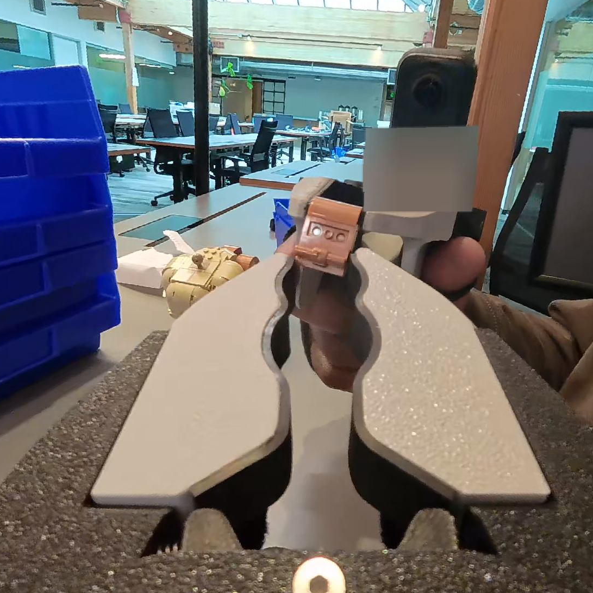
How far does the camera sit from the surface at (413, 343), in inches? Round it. 4 inches.
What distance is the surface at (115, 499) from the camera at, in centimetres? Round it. 7 centimetres.
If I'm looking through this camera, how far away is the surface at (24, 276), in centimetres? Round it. 30 centimetres.
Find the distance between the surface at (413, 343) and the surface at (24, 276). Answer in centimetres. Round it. 29 centimetres.
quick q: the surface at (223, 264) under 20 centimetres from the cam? No.
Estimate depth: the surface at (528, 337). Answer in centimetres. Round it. 37 centimetres.
